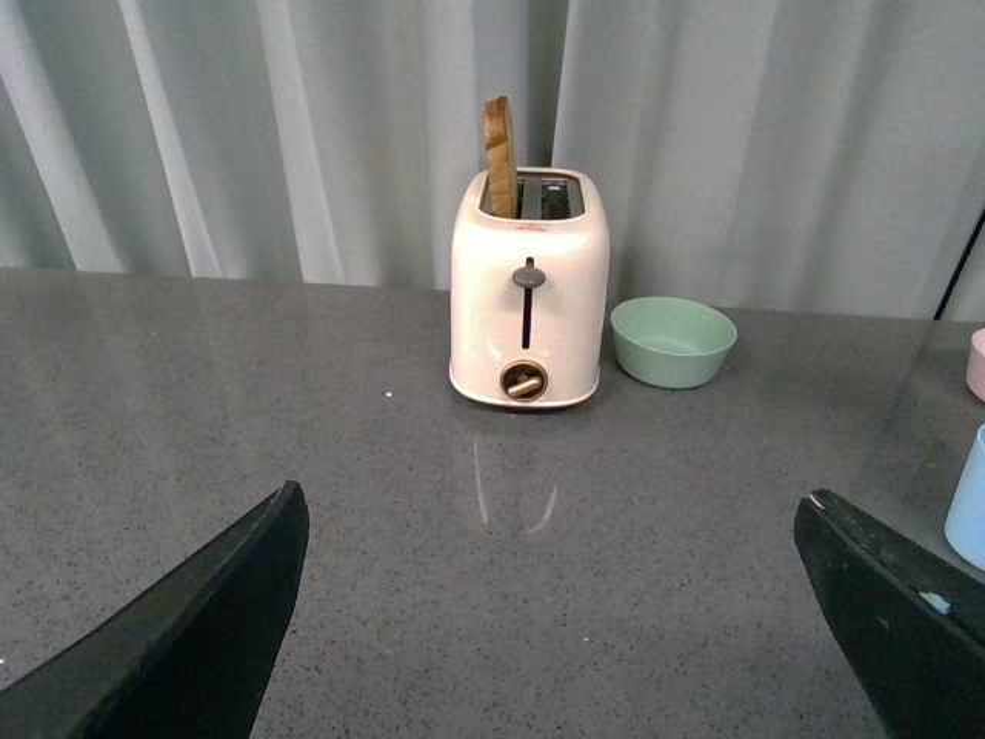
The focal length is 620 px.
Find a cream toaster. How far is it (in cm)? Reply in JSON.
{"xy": [528, 273], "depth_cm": 44.8}
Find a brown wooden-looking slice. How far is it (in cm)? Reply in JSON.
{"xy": [497, 123], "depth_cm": 49.8}
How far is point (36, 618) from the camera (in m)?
0.36
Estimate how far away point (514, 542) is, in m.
0.42
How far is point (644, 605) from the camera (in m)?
0.38
